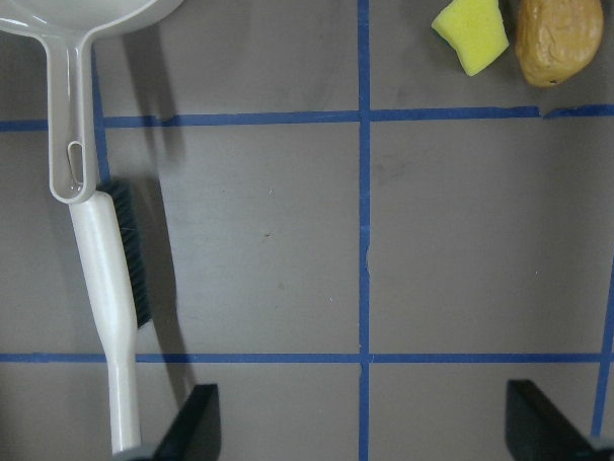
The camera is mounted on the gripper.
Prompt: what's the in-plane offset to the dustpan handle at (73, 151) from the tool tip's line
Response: 20.7 cm left, 9.2 cm up.

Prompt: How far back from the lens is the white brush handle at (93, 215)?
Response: 38.9 cm.

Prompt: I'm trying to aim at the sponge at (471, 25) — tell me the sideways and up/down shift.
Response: 10.0 cm right, 19.1 cm up.

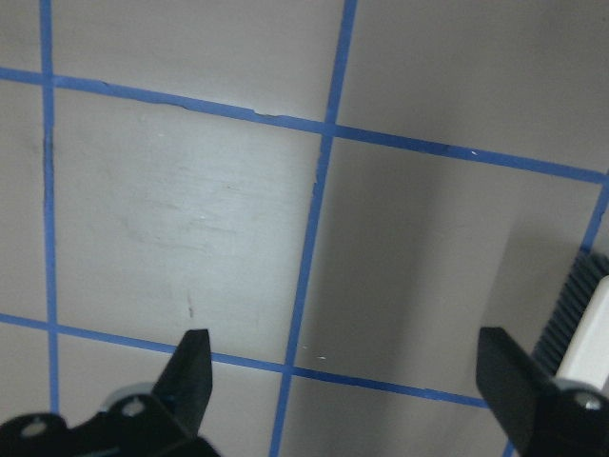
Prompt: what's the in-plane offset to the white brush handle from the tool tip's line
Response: 21.1 cm right, 11.6 cm down.

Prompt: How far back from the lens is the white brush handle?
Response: 36.9 cm.

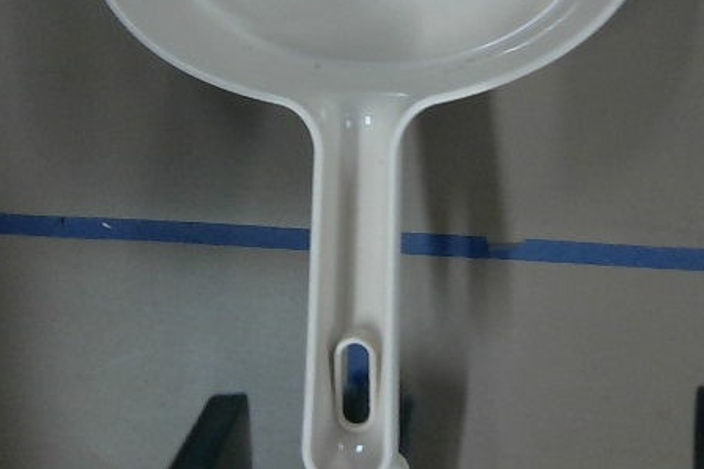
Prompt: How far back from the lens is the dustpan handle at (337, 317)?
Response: 23.3 cm.

